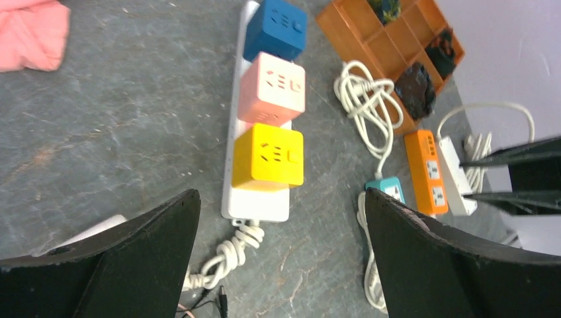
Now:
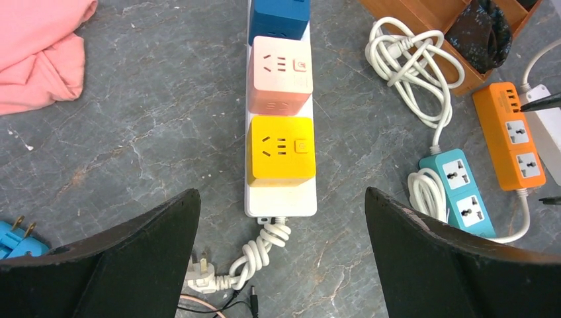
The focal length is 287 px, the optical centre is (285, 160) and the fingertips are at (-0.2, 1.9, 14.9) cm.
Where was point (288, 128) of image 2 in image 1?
[283, 139]
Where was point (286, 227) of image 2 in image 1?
[261, 230]
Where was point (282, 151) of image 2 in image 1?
[277, 158]
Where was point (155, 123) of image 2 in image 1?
[139, 113]
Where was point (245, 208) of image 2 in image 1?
[222, 209]
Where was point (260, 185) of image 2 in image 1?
[244, 188]
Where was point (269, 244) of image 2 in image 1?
[244, 244]
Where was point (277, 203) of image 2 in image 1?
[256, 206]
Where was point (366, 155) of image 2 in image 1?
[326, 173]
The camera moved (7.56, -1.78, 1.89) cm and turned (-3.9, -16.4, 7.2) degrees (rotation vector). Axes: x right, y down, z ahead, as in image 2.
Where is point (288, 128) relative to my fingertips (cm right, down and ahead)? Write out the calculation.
Same point in image 1: (283, 139)
Lens distortion: small
With the camera's turn undone = (283, 139) rotated by (3.9, 16.4, -7.2) degrees = (363, 113)
Shift in x = 363 - 288 = 75 px
Pixels from centre = 363 - 285 = 78 px
Depth = (focal length · move right - pixels from centre · move ahead) / shift = (287 · 7.56 - 78 · 1.89) / 75 = (2169.72 - 147.42) / 75 = 2022.3 / 75 = 27.0 cm
Right of the camera = (x - centre x) · depth / focal length = (288 - 285) · 27.0 / 287 = 0.3 cm
Down from the camera = (y - centre y) · depth / focal length = (128 - 160) · 27.0 / 287 = -3.0 cm
From the fingertips = (right, down, depth) - fingertips = (0.3, -3.0, 27.0) - (-0.2, 1.9, 14.9) = (0.5, -4.9, 12.1) cm
Between the fingers? no
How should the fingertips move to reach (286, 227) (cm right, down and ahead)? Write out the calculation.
Same point in image 1: (261, 230)
Lens distortion: small
With the camera's turn undone = (261, 230) rotated by (3.9, 16.4, -7.2) degrees = (351, 208)
Shift in x = 351 - 286 = 65 px
Pixels from centre = 351 - 285 = 66 px
Depth = (focal length · move right - pixels from centre · move ahead) / shift = (287 · 7.56 - 66 · 1.89) / 65 = (2169.72 - 124.74) / 65 = 2044.98 / 65 = 31.5 cm
Right of the camera = (x - centre x) · depth / focal length = (286 - 285) · 31.5 / 287 = 0.1 cm
Down from the camera = (y - centre y) · depth / focal length = (227 - 160) · 31.5 / 287 = 7.4 cm
From the fingertips = (right, down, depth) - fingertips = (0.1, 7.4, 31.5) - (-0.2, 1.9, 14.9) = (0.3, 5.5, 16.6) cm
Between the fingers? no
